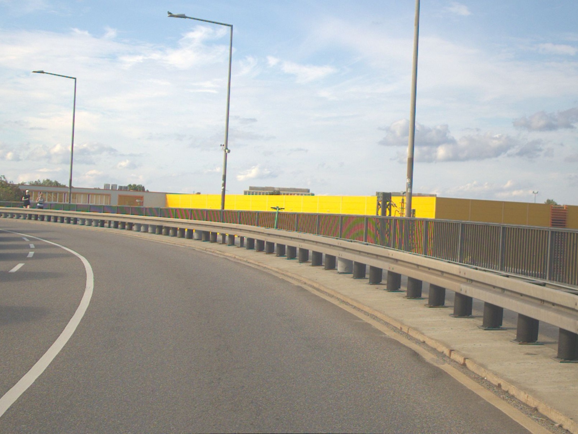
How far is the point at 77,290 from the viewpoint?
19.4 m

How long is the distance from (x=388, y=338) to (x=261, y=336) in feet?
4.59

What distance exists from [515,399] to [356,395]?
47.9 inches

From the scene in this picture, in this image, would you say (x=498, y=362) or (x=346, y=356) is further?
(x=346, y=356)

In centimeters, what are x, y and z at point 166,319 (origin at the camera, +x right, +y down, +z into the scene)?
(-151, 125, 1528)

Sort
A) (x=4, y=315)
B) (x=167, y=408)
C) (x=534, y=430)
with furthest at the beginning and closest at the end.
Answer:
(x=4, y=315) → (x=167, y=408) → (x=534, y=430)

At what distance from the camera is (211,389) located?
32.2 ft

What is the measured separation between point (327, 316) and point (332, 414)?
23.6ft

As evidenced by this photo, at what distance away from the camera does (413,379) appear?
34.1 feet

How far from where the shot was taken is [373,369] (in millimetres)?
11306

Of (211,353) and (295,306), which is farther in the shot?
(295,306)

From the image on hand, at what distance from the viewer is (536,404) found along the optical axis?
29.6 ft

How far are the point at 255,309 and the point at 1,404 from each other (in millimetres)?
7953

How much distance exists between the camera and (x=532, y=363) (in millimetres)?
11012

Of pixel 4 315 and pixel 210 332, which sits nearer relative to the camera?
pixel 210 332

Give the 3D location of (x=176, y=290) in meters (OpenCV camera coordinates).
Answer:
(-1.80, 1.17, 19.87)

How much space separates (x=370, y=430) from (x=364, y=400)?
48.8 inches

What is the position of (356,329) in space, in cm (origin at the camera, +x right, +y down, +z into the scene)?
(77, 129, 1429)

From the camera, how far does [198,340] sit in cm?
1316

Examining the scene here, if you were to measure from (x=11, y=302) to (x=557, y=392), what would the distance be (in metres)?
9.81

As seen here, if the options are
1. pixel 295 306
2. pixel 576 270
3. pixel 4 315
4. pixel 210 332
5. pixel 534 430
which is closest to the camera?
pixel 534 430

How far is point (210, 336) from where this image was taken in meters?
13.5

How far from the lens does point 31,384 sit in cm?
990
